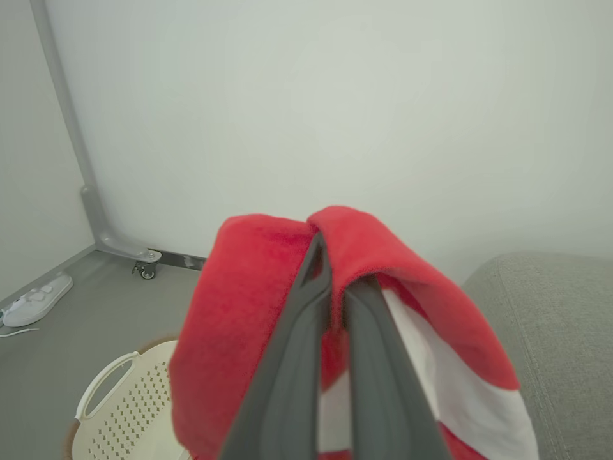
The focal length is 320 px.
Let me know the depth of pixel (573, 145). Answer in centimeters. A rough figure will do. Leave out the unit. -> 53
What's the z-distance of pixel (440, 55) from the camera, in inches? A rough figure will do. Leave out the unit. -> 21
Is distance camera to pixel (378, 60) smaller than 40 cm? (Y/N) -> N
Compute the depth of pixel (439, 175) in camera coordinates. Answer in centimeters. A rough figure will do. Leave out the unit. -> 63
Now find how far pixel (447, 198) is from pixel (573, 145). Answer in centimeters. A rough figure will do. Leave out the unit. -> 23
